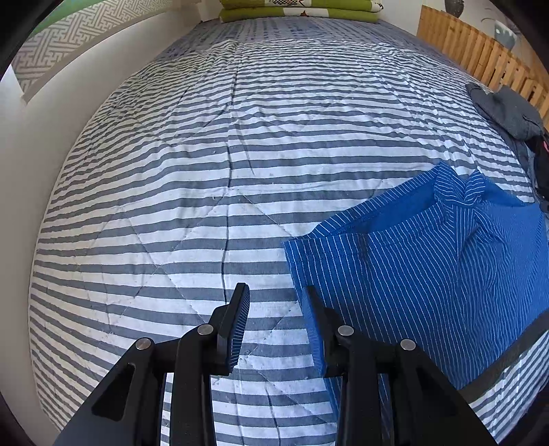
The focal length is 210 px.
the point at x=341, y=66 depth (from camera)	29.6 cm.
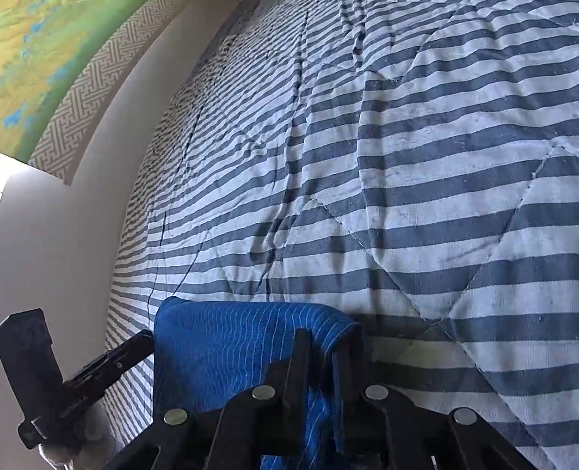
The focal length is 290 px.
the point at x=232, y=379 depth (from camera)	15.1 cm.
